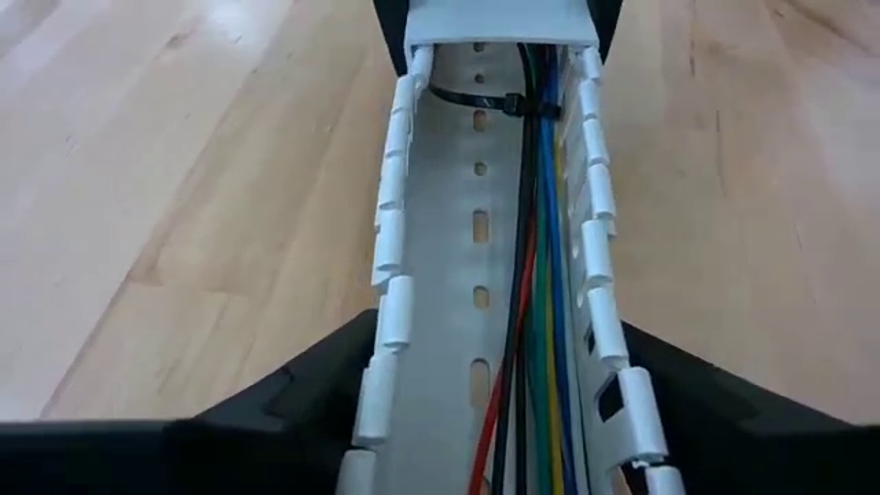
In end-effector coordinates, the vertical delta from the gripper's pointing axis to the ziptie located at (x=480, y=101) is 52 millimetres up.
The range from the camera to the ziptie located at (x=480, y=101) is 150 millimetres.
